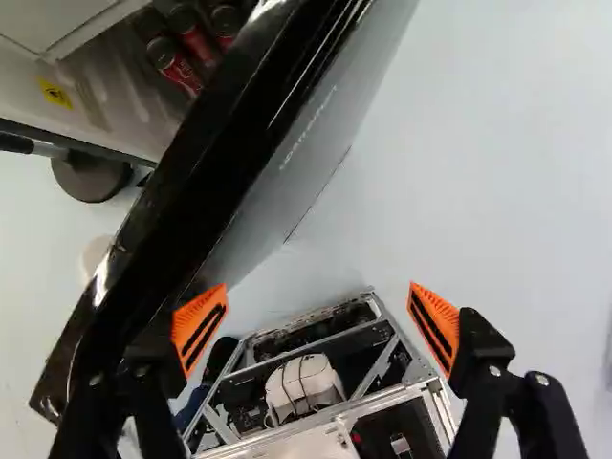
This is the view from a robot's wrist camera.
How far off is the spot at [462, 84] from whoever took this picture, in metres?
0.841 metres
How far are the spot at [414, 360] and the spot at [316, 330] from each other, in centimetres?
47.8 centimetres
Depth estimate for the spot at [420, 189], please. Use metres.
0.887 metres
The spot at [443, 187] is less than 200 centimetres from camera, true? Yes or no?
yes
